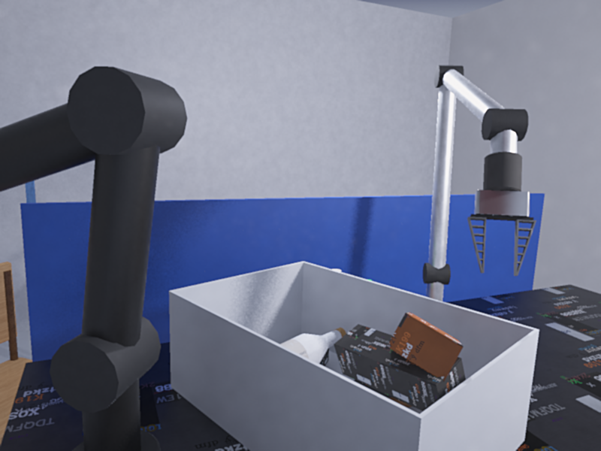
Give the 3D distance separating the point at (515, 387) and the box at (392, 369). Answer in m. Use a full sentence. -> The distance from the point at (515, 387) to the box at (392, 369) is 0.232 metres.
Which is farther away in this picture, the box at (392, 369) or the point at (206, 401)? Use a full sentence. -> For the box at (392, 369) versus the point at (206, 401), the deeper object is the point at (206, 401).
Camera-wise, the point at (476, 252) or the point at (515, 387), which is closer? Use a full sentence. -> Depth-wise, of the point at (476, 252) and the point at (515, 387), the nearer is the point at (515, 387).
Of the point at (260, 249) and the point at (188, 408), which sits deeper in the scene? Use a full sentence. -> For the point at (260, 249) versus the point at (188, 408), the deeper object is the point at (260, 249).
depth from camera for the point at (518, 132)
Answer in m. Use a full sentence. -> Along the camera's viewing axis, the point at (518, 132) is 0.914 metres out.
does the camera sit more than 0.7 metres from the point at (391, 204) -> Yes
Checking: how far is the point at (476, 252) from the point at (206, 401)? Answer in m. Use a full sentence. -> The actual distance between the point at (476, 252) and the point at (206, 401) is close to 0.612 metres.
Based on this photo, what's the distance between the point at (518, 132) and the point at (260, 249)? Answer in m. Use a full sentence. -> The distance separating the point at (518, 132) and the point at (260, 249) is roughly 0.836 metres.
